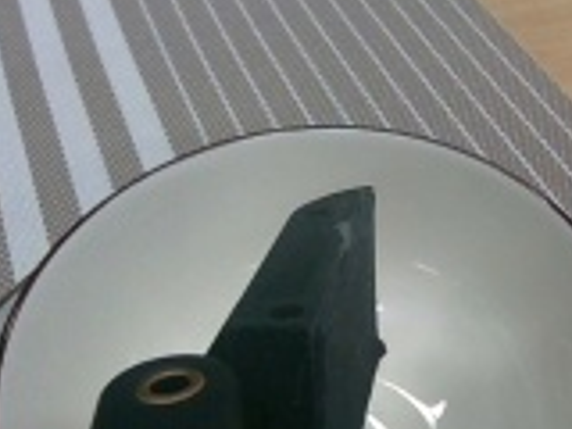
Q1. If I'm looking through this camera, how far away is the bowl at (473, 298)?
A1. 0.178 meters.

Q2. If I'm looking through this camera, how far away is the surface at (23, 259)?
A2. 0.259 meters.

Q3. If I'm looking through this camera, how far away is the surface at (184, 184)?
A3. 0.175 meters.

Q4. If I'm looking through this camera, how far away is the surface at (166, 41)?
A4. 0.333 meters.

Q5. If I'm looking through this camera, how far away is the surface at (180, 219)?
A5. 0.175 meters.

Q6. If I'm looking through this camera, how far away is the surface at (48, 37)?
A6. 0.338 meters.

